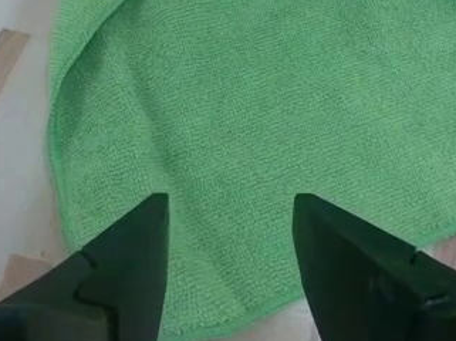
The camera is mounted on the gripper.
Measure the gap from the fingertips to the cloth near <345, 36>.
The gap between the jaw tips and the cloth near <345, 36> is about 15.7 centimetres.
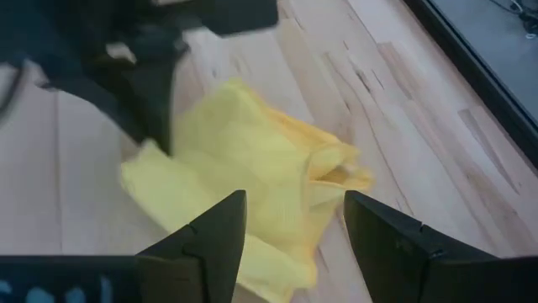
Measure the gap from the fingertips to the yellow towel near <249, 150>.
The gap between the jaw tips and the yellow towel near <249, 150> is about 12.4 centimetres.
